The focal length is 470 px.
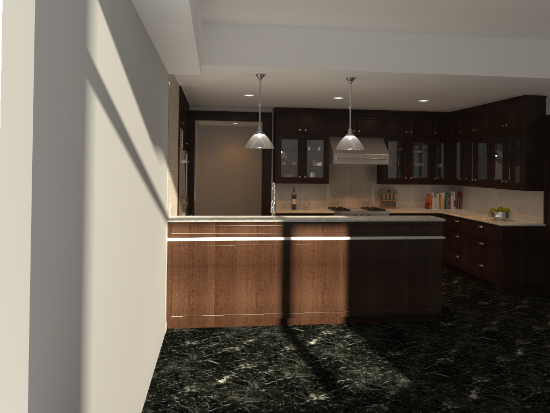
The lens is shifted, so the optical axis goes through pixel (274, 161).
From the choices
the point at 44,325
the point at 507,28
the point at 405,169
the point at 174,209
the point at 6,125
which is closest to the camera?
the point at 6,125

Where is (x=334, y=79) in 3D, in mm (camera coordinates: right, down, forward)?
(665, -913, 5263)

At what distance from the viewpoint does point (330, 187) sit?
323 inches

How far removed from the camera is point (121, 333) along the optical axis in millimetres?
2375

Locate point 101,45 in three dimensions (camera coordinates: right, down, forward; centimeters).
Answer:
(-69, -46, 189)

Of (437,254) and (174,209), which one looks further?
(174,209)

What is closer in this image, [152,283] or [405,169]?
[152,283]

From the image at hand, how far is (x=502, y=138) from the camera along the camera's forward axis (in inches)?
264

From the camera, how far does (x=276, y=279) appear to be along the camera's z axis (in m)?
4.76

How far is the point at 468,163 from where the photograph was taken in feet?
24.9

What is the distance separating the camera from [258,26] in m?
4.67

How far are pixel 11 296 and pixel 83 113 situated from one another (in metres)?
0.92

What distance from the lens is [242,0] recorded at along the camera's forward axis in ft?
13.0

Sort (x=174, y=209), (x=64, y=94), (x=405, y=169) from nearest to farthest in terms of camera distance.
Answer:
1. (x=64, y=94)
2. (x=174, y=209)
3. (x=405, y=169)

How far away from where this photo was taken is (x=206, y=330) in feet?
15.2

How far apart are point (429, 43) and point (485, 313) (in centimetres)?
305

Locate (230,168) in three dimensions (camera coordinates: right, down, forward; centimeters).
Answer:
(-108, 17, 1152)

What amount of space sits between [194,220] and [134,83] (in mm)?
2219

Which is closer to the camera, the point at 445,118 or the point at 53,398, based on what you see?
the point at 53,398

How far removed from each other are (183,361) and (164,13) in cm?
277

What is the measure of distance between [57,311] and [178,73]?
3.38 m

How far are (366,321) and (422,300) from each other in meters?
0.63

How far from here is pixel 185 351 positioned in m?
4.11
